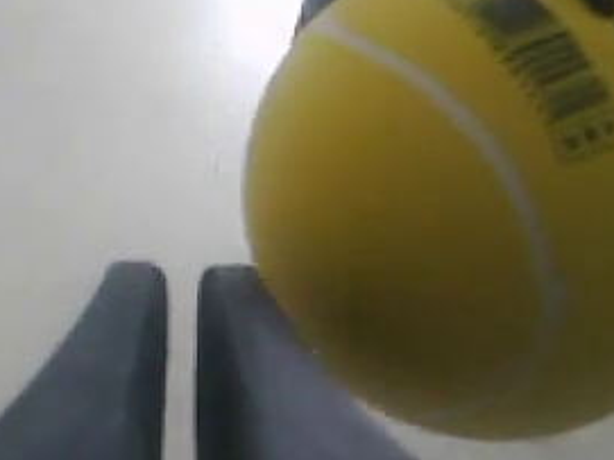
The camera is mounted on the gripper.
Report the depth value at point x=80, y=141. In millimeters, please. 454
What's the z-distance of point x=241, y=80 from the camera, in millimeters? 507
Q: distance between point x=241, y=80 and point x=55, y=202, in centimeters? 12.2
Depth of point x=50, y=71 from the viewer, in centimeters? 49.3
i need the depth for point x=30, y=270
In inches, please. 15.4
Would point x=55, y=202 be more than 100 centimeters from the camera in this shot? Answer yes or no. no
